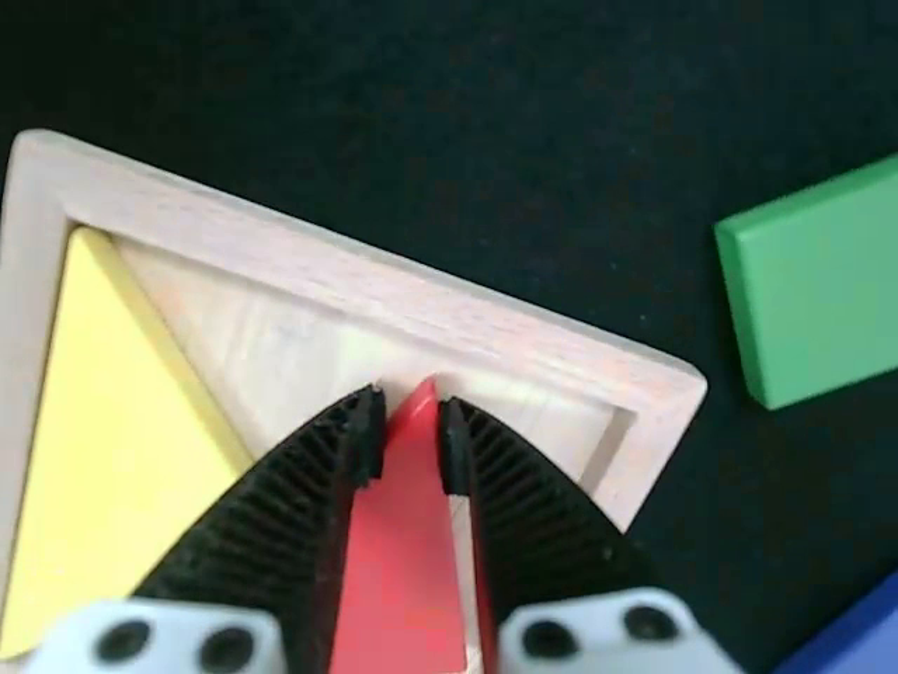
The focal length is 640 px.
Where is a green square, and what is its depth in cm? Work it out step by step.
Pixel: (808, 259)
Opposite edges: (805, 190), (845, 384)
Apparent size = √((845 - 805)² + (384 - 190)²) = 198 px
Actual size ≈ 3.8 cm
Depth = focal length × actual size / apparent size = 640 × 3.8 / 198 = 12.3 cm
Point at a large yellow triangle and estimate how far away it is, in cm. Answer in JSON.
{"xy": [135, 452], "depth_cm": 12.3}
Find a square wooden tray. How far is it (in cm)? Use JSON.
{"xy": [288, 315], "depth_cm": 12.0}
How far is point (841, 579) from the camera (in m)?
0.149
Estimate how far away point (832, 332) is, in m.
0.118
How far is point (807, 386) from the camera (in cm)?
12.1
